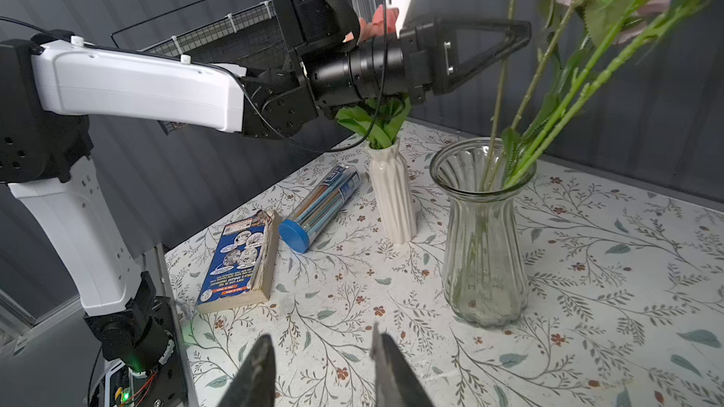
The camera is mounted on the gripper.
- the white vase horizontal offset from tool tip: right by 9.0 cm
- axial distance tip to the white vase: 36.2 cm
